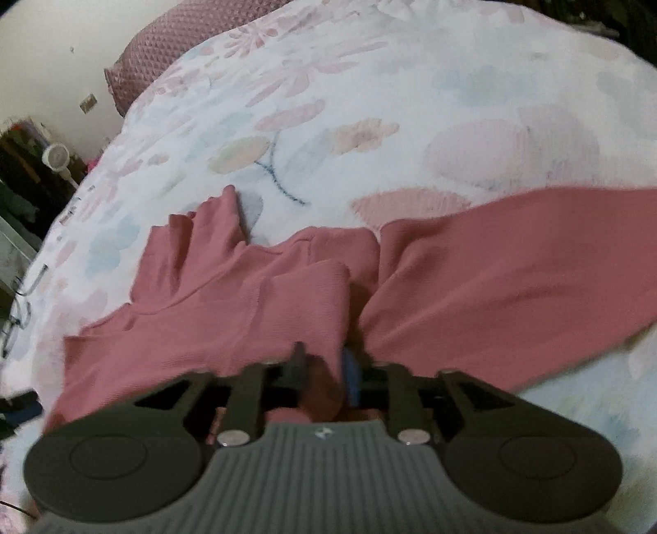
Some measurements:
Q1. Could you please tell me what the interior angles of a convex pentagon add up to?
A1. The interior angles of a convex pentagon add up to 540 degrees.

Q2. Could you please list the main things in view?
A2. Pink garment, floral bedding, pillow, gripper, wall, dark clutter

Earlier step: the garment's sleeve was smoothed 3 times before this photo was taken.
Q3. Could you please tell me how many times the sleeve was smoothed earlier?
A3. The sleeve was smoothed 3 times.

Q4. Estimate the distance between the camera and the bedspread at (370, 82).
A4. 38.2 cm

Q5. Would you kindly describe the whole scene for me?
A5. A dusty pink garment lies crumpled on a bed covered with pale floral bedding, with a black and grey gripper in the foreground. A mauve, textured pillow sits at the far end near a pale wall. Some dark, cluttered items are visible at the left edge.

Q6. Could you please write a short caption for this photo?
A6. A gripper reaches toward a rumpled pink garment on a floral bed.

